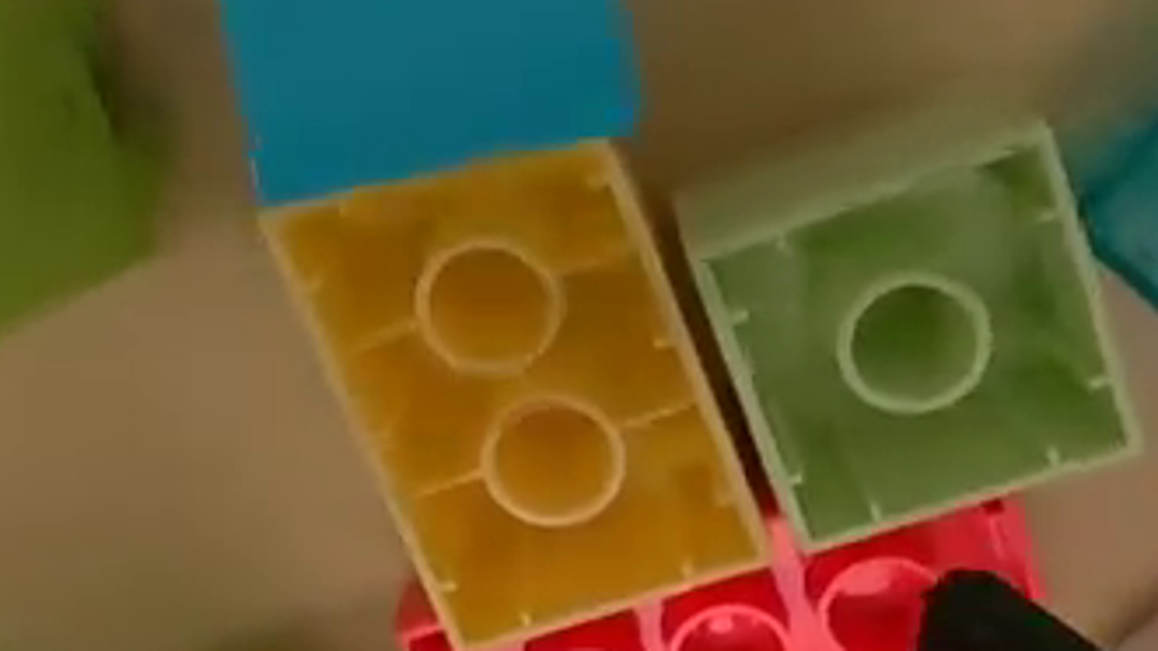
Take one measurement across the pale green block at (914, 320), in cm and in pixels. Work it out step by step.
Real size ~ 3.3 cm
Edge pixels: (733, 376), (1091, 266)
Size in the image = sqrt((1091 - 733)**2 + (376 - 266)**2) = 375 px
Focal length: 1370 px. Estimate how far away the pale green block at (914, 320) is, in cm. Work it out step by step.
Distance from the camera = focal length * real size / size in the image = 1370 * 3.3 / 375 = 12.1 cm
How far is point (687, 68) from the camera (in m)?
0.145
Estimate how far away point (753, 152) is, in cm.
14.6
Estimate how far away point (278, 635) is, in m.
0.166
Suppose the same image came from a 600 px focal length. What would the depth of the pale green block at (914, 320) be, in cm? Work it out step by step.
Distance from the camera = focal length * real size / size in the image = 600 * 3.3 / 375 = 5.3 cm
